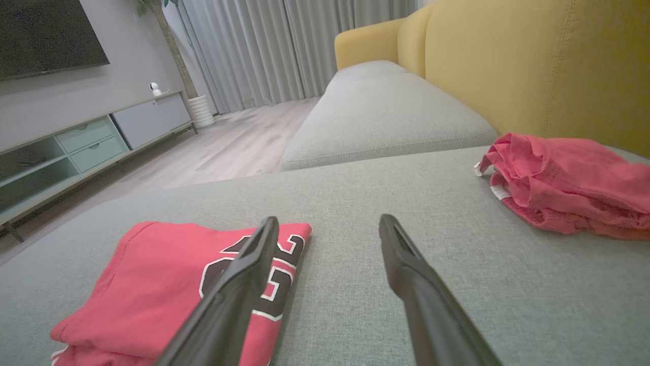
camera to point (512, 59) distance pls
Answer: Approximately 52.3 cm.
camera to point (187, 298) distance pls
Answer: Approximately 20.4 cm.
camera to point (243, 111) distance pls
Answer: Approximately 373.5 cm.
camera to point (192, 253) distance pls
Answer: Approximately 23.7 cm.
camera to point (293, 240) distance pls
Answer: Approximately 24.3 cm.
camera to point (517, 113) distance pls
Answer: Approximately 52.4 cm.
